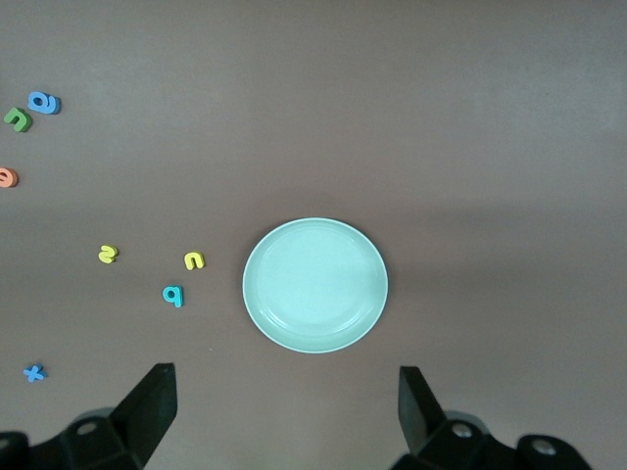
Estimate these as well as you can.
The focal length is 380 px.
The z-distance from the camera to pixel 78,213 is 52 cm.
Pixel 327,150 and the green plate at 315,284 sit about 19 cm from each other.
Measured from the camera, the green plate at 315,284 is 54 cm away.
In terms of distance to the camera, between pixel 106,34 and pixel 55,309 the larger belongs to pixel 55,309.
